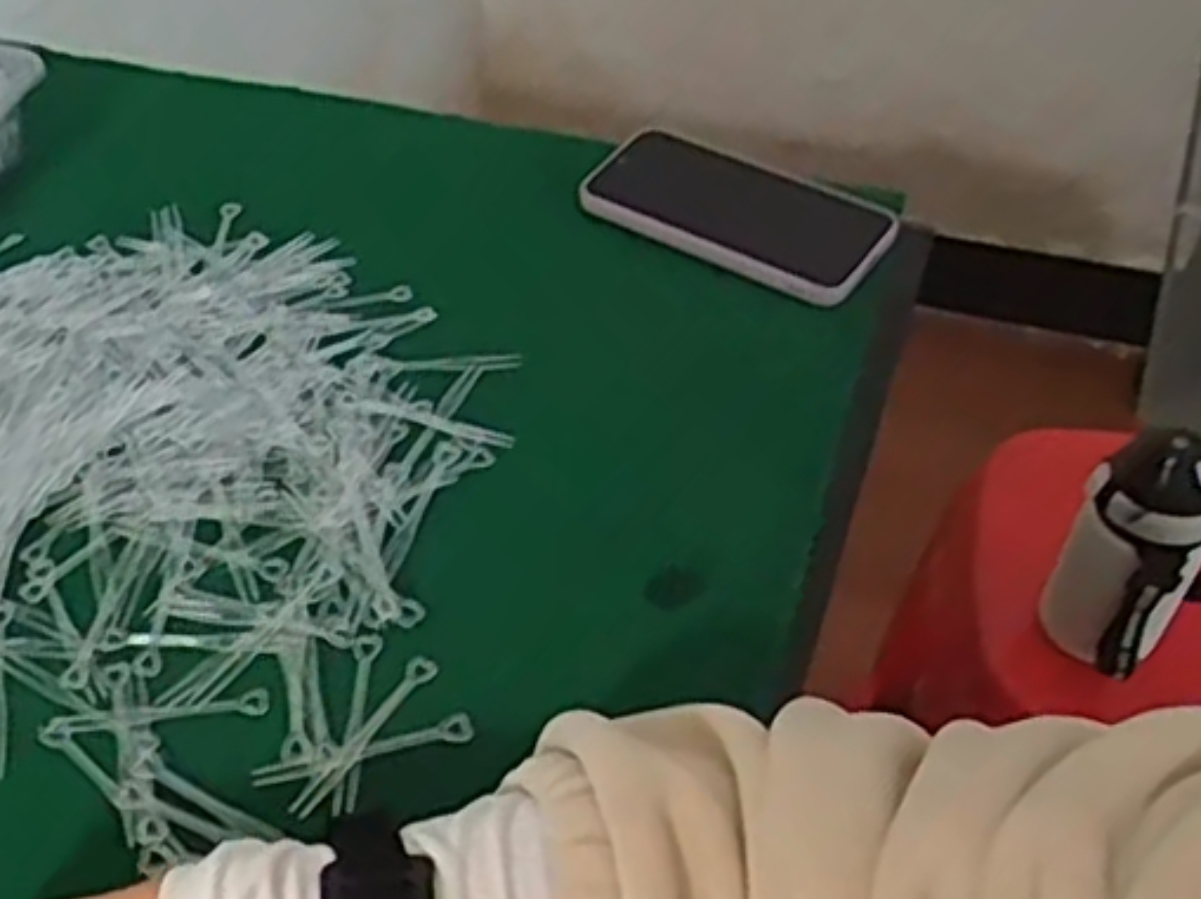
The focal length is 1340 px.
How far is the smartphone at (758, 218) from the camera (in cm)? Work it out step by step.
Opposite edges: (596, 167), (874, 267)
Actual size parallel to the image plane ≈ 16.0 cm
Size in pixels = √((874 - 596)² + (267 - 167)²) = 295 px
Distance = focal length · actual size / size in pixels = 1340 · 16.0 / 295 = 72.7 cm
